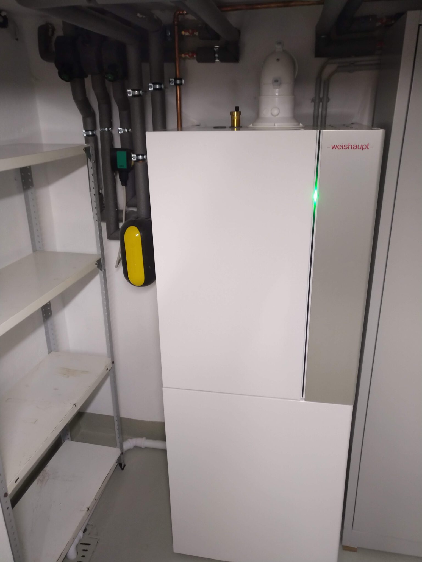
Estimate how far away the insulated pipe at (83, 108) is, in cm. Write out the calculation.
Endpoints: (75, 79), (91, 131)
Actual size ≈ 21.6 cm
Size in pixels = √((91 - 75)² + (131 - 79)²) = 54 px
Focal length ≈ 370 px
Depth = focal length · actual size / size in pixels = 370 · 21.6 / 54 = 148.0 cm
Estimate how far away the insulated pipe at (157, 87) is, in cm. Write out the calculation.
Endpoints: (154, 31), (160, 131)
Actual size ≈ 38.1 cm
Size in pixels = √((160 - 154)² + (131 - 31)²) = 100 px
Depth = focal length · actual size / size in pixels = 370 · 38.1 / 100 = 141.0 cm
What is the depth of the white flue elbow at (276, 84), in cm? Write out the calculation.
Endpoints: (279, 41), (279, 128)
Actual size ≈ 27.1 cm
Size in pixels = 128 - 41 = 87 px
Depth = focal length · actual size / size in pixels = 370 · 27.1 / 87 = 115.3 cm
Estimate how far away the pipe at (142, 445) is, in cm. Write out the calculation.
Endpoints: (123, 445), (166, 443)
Actual size ≈ 22.1 cm
Size in pixels = √((166 - 123)² + (445 - 443)²) = 43 px
Depth = focal length · actual size / size in pixels = 370 · 22.1 / 43 = 190.2 cm
